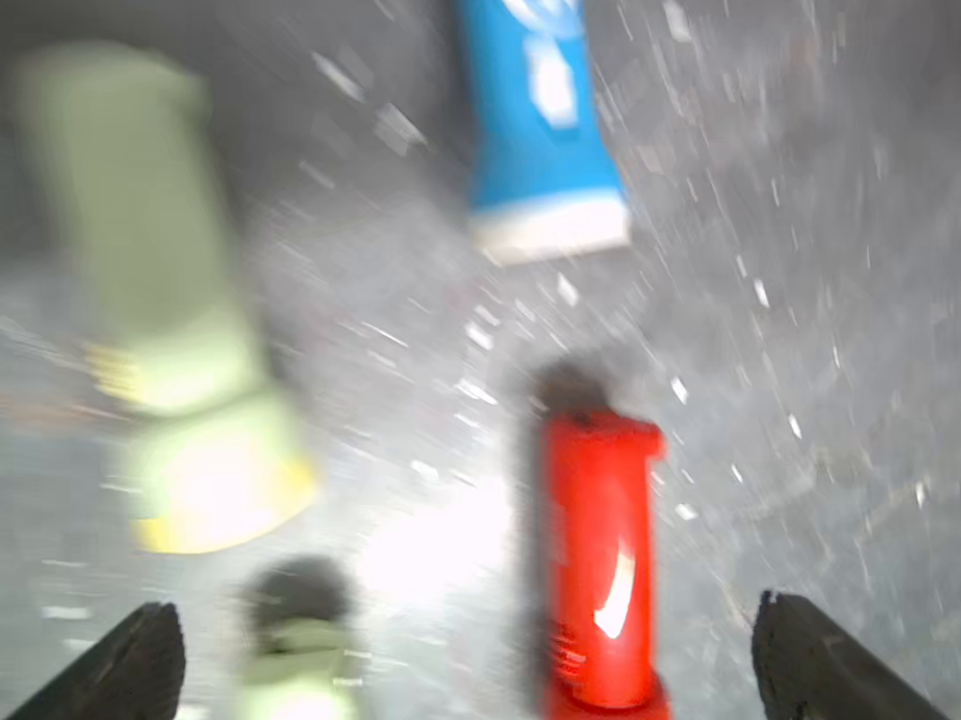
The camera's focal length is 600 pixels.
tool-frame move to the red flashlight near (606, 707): right 4.7 centimeters, then down 12.4 centimeters, then forward 6.4 centimeters
